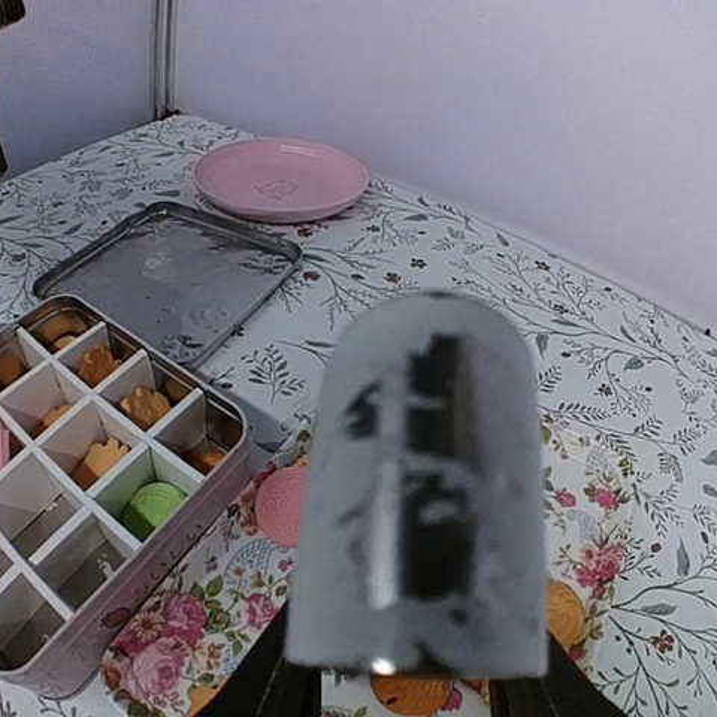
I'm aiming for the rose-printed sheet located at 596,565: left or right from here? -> Right.
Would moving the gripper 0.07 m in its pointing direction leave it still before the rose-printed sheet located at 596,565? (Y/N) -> Y.
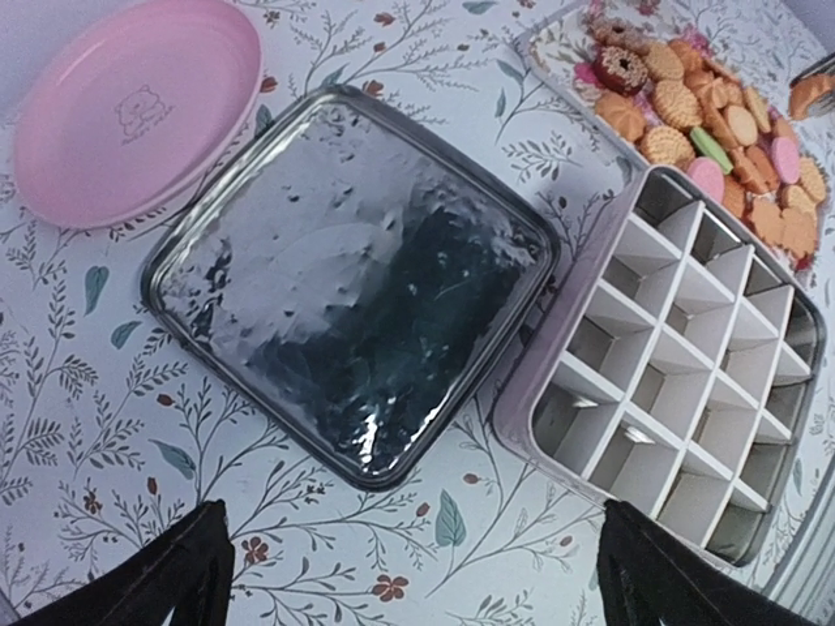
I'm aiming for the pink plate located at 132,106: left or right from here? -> Left.
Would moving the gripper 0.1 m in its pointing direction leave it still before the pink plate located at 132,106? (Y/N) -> Y.
